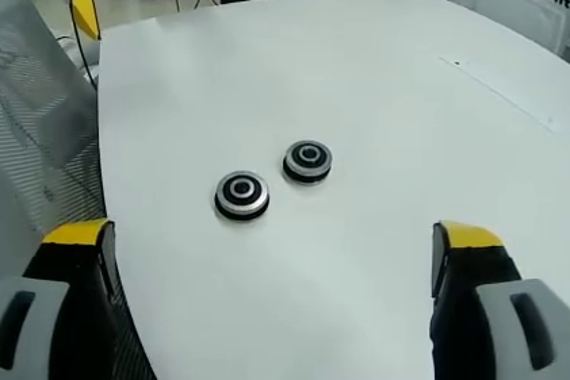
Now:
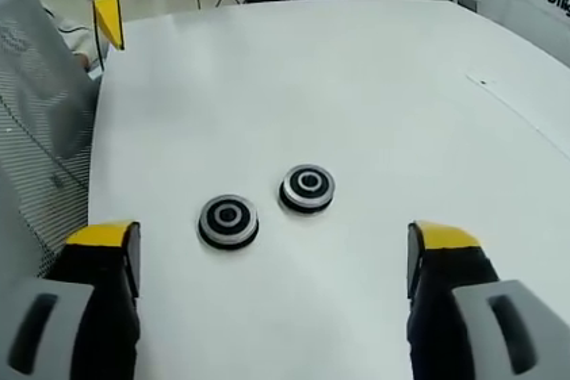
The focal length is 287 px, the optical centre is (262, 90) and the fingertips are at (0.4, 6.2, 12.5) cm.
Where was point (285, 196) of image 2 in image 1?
[288, 168]
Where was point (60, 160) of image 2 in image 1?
[61, 162]
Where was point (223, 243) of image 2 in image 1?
[239, 213]
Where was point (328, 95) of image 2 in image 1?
[314, 81]
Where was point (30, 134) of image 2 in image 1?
[33, 139]
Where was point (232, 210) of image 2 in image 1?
[245, 183]
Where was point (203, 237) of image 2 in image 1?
[220, 210]
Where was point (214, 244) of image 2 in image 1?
[230, 215]
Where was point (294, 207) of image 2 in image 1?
[297, 177]
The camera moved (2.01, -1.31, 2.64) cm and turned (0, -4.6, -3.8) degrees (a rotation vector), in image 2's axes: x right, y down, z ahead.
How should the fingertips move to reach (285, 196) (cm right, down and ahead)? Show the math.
In image 1: (288, 168)
Lens distortion: too large to triangulate
Estimated depth ≈ 21.6 cm
Right of the camera ≈ 1.8 cm
Down from the camera ≈ 8.4 cm
Offset = (right, down, depth) − fingertips = (1.8, 8.4, 21.6) − (0.4, 6.2, 12.5) = (1.4, 2.2, 9.1) cm
Would closing now pinch that exact spot? no
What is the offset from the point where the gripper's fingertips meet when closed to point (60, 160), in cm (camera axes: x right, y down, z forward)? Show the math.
In image 1: (61, 162)
Lens distortion: too large to triangulate
Estimated depth ≈ 23.2 cm
Right of the camera ≈ -20.5 cm
Down from the camera ≈ 7.1 cm
Offset = (right, down, depth) − fingertips = (-20.5, 7.1, 23.2) − (0.4, 6.2, 12.5) = (-20.9, 0.9, 10.7) cm
Would closing now pinch that exact spot? no
